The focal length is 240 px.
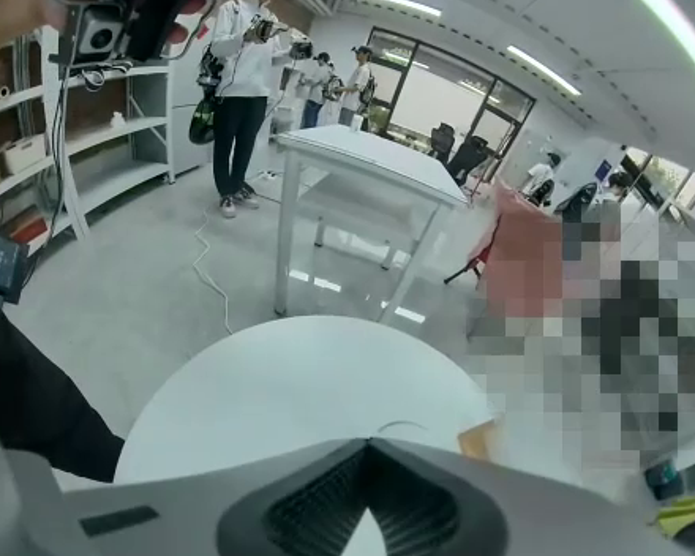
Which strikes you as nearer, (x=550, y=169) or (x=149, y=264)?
(x=149, y=264)

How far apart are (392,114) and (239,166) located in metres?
3.99

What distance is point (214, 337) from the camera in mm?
990

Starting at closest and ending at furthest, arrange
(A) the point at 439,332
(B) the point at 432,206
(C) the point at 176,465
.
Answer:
(C) the point at 176,465
(B) the point at 432,206
(A) the point at 439,332

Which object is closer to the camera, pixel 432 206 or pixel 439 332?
pixel 432 206

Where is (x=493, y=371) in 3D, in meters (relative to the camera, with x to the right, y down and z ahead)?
(0.861, 0.530, 1.172)

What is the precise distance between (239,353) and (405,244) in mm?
697

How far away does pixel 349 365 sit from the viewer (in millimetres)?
294

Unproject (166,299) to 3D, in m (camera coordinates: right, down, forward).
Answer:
(-0.930, 0.077, 1.077)

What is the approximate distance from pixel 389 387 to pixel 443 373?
94 mm

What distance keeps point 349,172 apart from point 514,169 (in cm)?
475.4

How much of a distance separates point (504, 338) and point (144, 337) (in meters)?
2.11

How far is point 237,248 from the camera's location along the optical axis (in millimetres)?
1473

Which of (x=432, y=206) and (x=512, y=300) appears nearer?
(x=432, y=206)

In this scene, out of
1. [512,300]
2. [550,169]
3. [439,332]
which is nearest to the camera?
[512,300]

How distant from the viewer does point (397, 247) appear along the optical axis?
2.803 ft

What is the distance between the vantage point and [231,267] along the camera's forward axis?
133.7 cm

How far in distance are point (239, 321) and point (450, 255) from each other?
6.065ft

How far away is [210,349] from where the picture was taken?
261 millimetres

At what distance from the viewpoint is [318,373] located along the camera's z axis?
27.7 centimetres

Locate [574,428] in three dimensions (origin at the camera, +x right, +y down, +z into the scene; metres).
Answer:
(1.461, 0.908, 0.939)

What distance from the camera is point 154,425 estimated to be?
0.588 feet

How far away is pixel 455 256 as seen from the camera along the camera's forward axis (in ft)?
6.91
